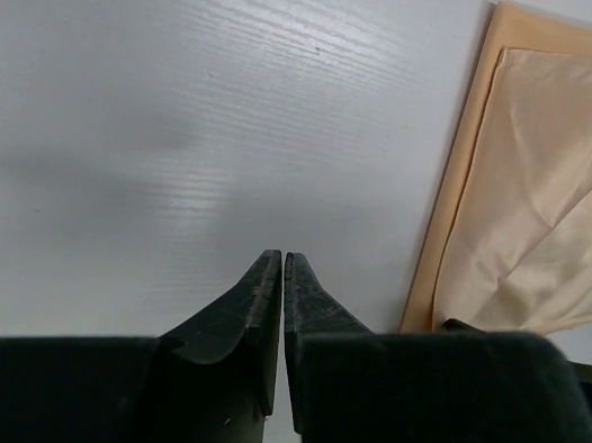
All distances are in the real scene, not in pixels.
pixel (508, 240) ↔ pixel (294, 250) distance: 17 centimeters.
far object pixel (203, 260) vs pixel (508, 240): Pixel (508, 240).
measured depth of pixel (478, 66): 24 centimeters.
3D distance between pixel (203, 260) and pixel (359, 7): 14 centimeters.
foreground pick, pixel (294, 250) vs pixel (338, 34): Pixel (338, 34).
pixel (359, 7) depth (from camera): 19 centimeters.
Euclidean distance pixel (338, 65) to pixel (478, 66): 9 centimeters.
